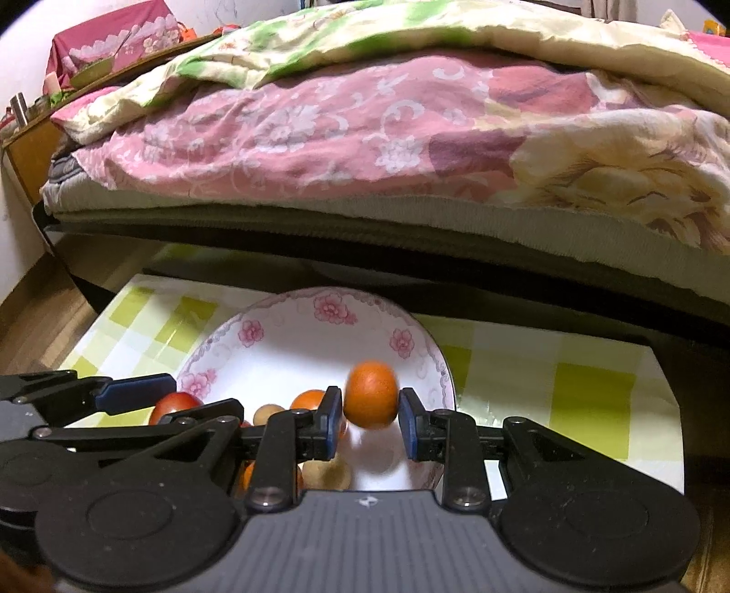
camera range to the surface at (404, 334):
20 centimeters
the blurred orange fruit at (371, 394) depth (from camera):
13 centimeters
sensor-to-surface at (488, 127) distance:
12 centimeters
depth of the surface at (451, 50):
15 centimeters
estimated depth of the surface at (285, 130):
17 centimeters
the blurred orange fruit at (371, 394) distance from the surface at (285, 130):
15 centimeters
